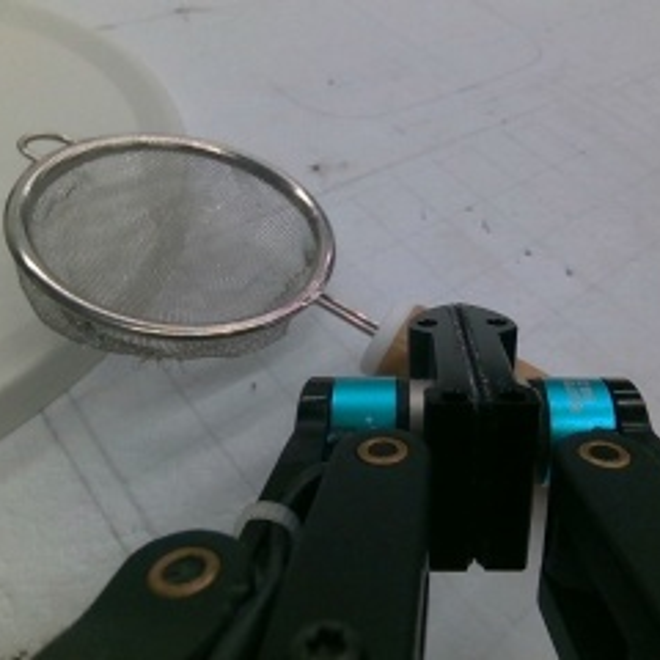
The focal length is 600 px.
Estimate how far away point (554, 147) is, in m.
0.238
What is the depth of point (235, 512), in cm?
12.4
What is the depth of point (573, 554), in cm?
6.6
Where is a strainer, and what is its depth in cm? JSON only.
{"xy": [169, 240], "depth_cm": 13.4}
